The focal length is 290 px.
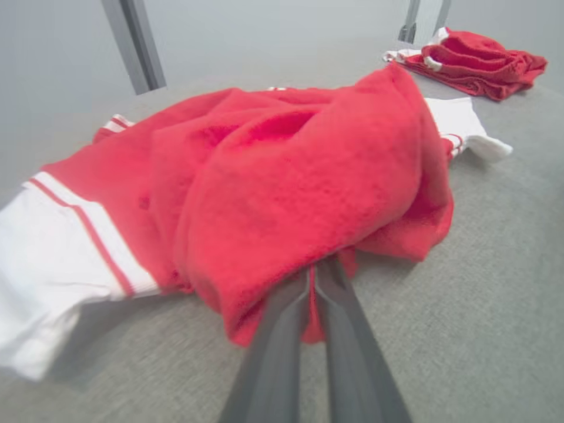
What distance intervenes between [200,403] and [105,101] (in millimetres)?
628

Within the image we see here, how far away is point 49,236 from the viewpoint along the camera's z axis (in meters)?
0.15

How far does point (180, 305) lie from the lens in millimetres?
149

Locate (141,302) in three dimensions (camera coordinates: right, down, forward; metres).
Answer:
(-0.070, 0.046, 0.151)

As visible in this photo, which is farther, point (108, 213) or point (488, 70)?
point (488, 70)

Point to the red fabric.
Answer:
(293, 194)

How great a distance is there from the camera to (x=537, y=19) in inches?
29.02

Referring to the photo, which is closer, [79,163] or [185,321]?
[185,321]

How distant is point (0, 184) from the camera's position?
222 mm

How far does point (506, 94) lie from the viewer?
0.32 m

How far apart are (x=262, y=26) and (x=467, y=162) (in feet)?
2.18

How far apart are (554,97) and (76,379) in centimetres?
56.7

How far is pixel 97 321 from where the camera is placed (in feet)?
0.47

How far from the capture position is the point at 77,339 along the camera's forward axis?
138 millimetres

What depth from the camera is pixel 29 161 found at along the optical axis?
0.795ft

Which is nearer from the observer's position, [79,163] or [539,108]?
[79,163]

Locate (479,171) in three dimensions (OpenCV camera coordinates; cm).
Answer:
(17.2, -3.5, 23.3)

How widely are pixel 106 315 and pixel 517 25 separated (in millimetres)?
1196
